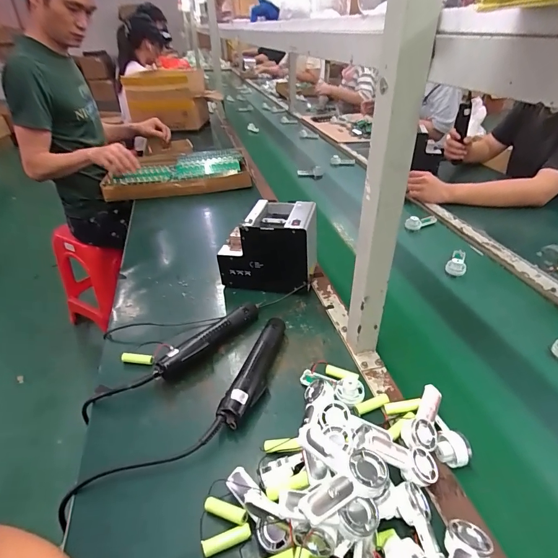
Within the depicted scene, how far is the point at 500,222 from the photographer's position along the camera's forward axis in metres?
1.034

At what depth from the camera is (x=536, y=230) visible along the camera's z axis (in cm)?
100.0

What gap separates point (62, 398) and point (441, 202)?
1.578 m

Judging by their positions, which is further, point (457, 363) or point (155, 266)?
point (155, 266)

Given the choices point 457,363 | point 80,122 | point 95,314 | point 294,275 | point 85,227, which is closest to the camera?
point 457,363

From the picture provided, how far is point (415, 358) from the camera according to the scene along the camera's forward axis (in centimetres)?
58.6

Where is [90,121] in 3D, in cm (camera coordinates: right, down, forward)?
(-62.9, -52.4, 122.1)

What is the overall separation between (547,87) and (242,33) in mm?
1180

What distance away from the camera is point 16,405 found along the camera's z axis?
145.3 centimetres

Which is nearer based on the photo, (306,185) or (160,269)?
(160,269)

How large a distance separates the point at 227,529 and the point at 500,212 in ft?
3.496

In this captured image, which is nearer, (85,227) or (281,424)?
(281,424)

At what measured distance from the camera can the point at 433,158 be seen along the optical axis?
1283mm

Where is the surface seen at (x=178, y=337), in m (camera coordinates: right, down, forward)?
(-0.178, 0.103, 0.647)

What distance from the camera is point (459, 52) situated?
335 millimetres

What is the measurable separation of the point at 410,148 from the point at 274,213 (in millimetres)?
392

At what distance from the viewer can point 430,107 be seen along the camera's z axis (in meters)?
1.692

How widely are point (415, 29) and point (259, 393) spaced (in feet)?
1.505

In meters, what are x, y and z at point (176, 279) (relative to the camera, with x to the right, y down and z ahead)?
(-0.217, 0.000, 0.775)

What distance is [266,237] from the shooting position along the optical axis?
666mm

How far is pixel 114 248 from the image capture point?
4.388ft

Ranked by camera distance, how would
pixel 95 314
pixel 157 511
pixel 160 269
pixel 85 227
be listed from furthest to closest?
pixel 95 314 > pixel 85 227 > pixel 160 269 > pixel 157 511

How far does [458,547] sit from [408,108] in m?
0.428
